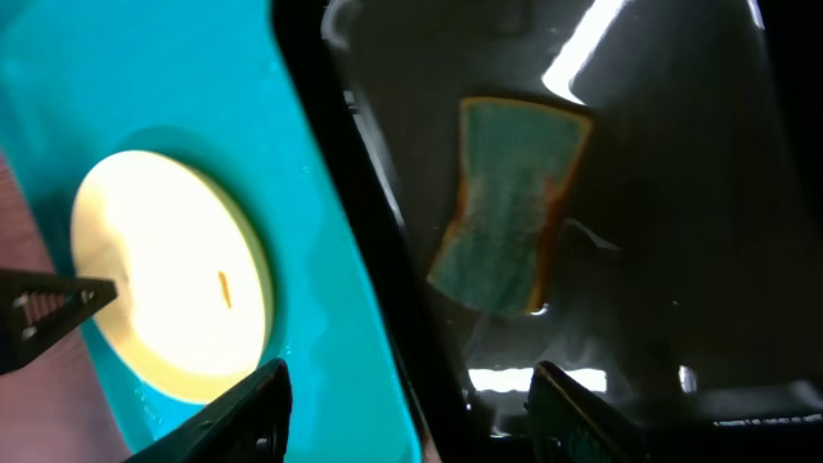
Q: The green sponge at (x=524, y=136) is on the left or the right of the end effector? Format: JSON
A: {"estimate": "right"}
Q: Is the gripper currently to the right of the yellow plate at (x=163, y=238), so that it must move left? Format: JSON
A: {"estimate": true}
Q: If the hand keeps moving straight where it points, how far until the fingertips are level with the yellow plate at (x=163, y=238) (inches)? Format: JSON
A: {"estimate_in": 7.9}
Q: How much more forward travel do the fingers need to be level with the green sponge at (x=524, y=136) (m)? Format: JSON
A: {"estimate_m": 0.103}
